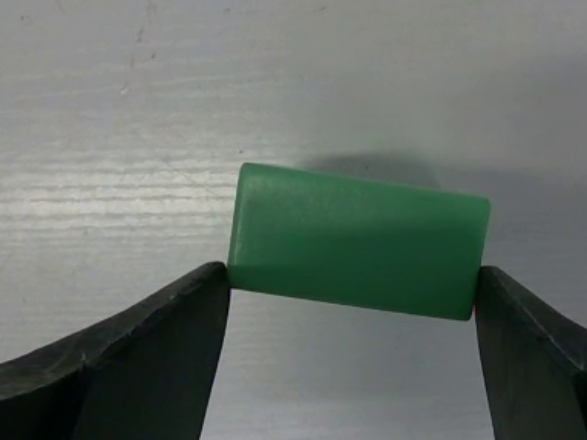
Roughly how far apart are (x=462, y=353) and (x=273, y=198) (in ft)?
0.353

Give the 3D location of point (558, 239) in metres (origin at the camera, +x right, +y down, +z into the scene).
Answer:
(0.094, 0.007, 0.204)

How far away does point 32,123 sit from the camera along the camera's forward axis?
0.727 feet

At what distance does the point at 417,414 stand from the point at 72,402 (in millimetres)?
162

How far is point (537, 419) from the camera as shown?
0.290 feet

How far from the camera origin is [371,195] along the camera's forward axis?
0.465 ft

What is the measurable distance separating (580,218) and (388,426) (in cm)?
10.2

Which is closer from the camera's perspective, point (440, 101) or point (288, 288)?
point (288, 288)

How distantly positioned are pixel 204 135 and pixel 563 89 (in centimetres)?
12.7

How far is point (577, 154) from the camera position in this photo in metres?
0.201

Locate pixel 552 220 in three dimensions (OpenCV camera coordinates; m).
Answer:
(0.092, 0.000, 0.204)

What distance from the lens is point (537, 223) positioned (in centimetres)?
20.4

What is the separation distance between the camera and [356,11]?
20.5 cm

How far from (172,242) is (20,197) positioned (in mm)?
56

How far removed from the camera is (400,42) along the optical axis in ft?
0.671

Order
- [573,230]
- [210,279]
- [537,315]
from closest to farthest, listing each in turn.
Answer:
[537,315] → [210,279] → [573,230]

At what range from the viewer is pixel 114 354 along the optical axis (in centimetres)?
9.3

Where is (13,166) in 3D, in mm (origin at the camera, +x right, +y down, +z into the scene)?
(-98, -19, 224)

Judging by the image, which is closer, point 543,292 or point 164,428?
point 164,428

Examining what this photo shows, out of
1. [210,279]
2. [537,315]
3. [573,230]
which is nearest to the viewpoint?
[537,315]

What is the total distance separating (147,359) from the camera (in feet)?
0.340

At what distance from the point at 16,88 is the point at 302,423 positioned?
0.156m

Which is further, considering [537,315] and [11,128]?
[11,128]
